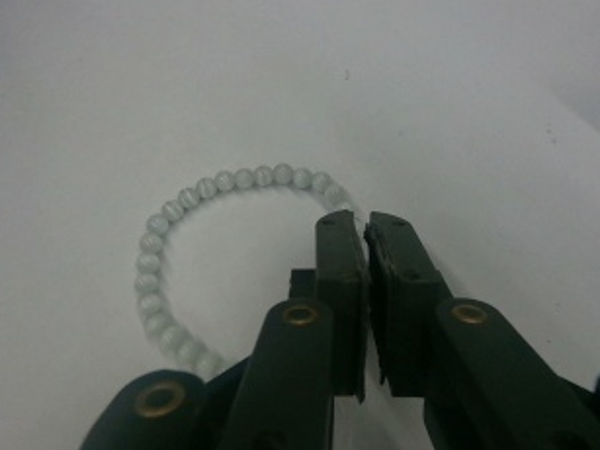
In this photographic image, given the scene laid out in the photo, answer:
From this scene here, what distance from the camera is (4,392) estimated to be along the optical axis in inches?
4.44

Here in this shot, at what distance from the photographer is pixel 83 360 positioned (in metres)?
0.114

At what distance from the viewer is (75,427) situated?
0.352 ft

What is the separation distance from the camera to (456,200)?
0.389ft

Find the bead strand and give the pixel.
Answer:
(151, 272)

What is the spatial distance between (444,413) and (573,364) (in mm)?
53

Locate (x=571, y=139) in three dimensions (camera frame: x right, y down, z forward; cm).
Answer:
(8.1, -2.5, 12.2)

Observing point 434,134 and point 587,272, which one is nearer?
point 587,272

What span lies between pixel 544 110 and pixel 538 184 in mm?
27

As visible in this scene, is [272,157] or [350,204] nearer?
[350,204]

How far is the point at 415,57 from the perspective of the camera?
0.462 ft

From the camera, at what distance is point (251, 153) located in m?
0.133

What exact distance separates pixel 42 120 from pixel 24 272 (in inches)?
2.15

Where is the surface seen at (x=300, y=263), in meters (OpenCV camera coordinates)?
(0.000, 0.009, 0.098)

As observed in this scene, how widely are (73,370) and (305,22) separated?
132 millimetres

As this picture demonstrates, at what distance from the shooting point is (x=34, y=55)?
16.1cm

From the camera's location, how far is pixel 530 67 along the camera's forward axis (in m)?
0.134

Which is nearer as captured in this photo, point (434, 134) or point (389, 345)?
point (389, 345)
